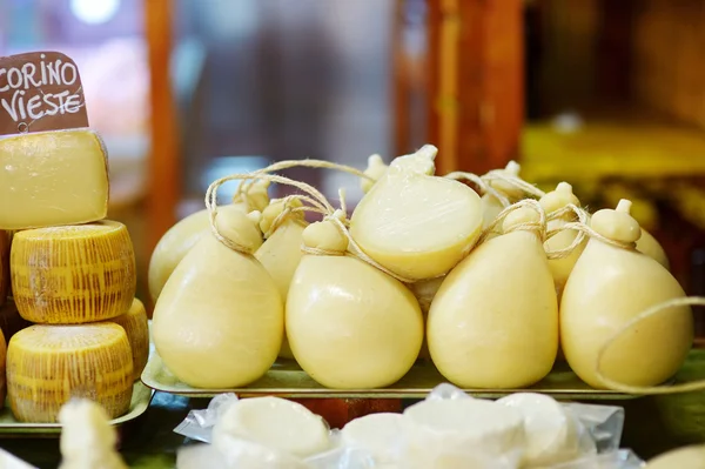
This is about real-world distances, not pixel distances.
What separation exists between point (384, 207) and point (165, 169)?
259cm

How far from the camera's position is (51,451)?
107 cm

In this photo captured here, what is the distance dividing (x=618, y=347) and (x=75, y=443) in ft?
2.01

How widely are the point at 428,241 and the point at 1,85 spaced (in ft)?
2.02

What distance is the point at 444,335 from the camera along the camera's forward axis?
1062 mm

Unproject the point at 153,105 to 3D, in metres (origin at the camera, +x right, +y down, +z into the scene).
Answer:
(-0.78, -0.51, 3.50)

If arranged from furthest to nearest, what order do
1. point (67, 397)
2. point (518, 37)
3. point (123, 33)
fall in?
point (123, 33) > point (518, 37) > point (67, 397)

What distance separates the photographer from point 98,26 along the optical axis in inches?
143

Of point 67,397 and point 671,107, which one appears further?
point 671,107

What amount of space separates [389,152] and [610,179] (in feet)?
4.71

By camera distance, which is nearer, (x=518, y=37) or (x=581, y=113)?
(x=518, y=37)

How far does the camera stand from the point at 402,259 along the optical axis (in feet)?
3.51

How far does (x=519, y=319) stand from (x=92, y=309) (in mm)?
533

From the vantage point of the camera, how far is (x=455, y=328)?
1.05 metres

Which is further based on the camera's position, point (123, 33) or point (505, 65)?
point (123, 33)

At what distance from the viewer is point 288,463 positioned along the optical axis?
35.0 inches

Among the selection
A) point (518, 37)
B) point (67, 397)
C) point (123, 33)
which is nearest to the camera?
point (67, 397)

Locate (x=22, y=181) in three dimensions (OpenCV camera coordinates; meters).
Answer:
(-0.44, -0.07, 1.19)

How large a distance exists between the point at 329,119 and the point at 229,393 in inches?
125

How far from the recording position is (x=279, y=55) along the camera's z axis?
406 centimetres

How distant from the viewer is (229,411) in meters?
0.95

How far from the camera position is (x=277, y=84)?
408 centimetres

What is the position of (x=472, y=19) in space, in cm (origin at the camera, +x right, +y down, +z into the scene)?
(42, -75, 309)
